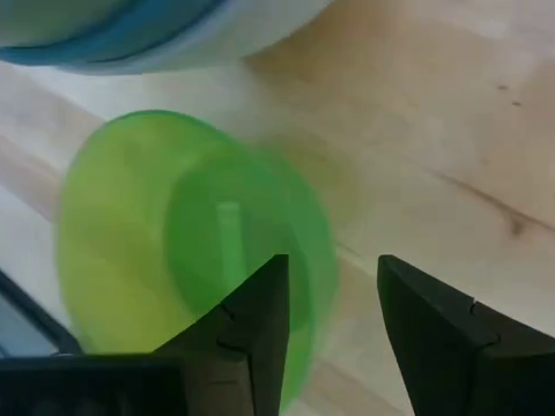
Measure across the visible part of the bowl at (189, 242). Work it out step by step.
Real size ≈ 11.7 cm
Opposite edges: (60, 210), (334, 293)
Size in the image = sqrt((334 - 60)^2 + (293 - 210)^2) = 286 px
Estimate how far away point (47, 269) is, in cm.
24.2
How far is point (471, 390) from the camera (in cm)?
6.2
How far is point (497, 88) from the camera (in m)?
0.117
